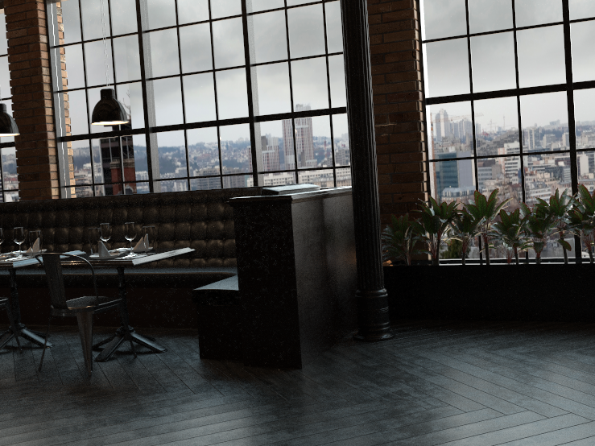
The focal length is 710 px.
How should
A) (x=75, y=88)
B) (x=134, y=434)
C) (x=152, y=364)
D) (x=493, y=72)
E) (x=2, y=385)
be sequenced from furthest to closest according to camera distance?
(x=75, y=88), (x=493, y=72), (x=152, y=364), (x=2, y=385), (x=134, y=434)

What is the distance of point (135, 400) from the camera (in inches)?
168

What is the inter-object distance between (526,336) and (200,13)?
14.7ft

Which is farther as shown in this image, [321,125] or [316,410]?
[321,125]

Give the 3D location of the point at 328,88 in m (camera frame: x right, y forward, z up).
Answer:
(0.30, 6.78, 1.28)

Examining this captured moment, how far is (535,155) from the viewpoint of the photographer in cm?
616

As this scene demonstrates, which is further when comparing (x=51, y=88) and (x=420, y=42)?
(x=51, y=88)

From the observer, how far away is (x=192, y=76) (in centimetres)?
734

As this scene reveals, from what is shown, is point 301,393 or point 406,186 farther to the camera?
point 406,186

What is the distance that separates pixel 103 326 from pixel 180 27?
3128 mm

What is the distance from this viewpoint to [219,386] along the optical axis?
445 cm

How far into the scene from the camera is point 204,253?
6.69 m

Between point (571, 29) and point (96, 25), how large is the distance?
4858 millimetres

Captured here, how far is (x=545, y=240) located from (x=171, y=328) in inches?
132

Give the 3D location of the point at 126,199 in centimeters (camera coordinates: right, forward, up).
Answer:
(-171, 710, 24)

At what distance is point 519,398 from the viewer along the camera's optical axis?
3881mm

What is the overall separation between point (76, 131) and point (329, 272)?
4.03 meters

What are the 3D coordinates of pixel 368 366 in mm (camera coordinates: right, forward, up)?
(462, 4701, -938)

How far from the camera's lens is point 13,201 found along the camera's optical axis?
25.2 feet

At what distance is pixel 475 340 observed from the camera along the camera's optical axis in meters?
5.21

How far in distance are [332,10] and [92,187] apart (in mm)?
3298

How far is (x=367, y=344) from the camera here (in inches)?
209

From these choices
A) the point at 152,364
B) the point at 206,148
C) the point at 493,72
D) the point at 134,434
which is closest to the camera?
the point at 134,434
